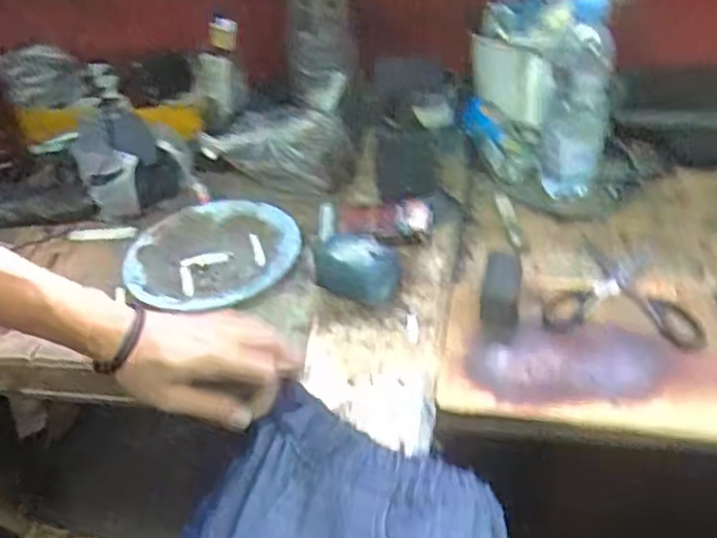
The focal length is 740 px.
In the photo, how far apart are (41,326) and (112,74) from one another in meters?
0.675

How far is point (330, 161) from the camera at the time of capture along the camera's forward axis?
0.887 meters

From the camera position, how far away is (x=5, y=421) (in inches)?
60.89

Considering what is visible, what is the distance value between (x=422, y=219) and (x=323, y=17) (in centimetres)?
36.1

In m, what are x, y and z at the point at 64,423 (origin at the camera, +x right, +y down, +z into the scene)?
(-0.613, 0.321, 1.547)

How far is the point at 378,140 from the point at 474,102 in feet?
0.424

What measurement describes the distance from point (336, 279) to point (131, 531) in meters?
1.024

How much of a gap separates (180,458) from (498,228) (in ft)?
3.210

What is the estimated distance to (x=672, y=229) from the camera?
2.591 ft

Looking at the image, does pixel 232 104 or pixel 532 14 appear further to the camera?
pixel 232 104

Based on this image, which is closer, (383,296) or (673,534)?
(383,296)

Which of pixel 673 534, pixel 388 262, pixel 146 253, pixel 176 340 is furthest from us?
pixel 673 534

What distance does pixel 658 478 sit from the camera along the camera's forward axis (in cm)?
141.4

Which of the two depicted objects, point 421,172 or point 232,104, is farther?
point 232,104

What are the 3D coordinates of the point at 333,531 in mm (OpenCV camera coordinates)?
(-18, 191, 540)

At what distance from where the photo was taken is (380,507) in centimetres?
54.8

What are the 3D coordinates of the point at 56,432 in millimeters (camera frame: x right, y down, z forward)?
(-630, 340, 1546)

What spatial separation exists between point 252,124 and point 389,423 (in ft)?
1.528

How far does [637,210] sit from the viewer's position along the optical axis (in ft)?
2.768

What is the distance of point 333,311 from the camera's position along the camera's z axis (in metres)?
0.744

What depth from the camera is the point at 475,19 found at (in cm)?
95.7

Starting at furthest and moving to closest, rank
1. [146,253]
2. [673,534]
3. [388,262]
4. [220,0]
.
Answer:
[673,534] > [220,0] > [146,253] > [388,262]

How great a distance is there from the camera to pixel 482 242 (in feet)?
2.660
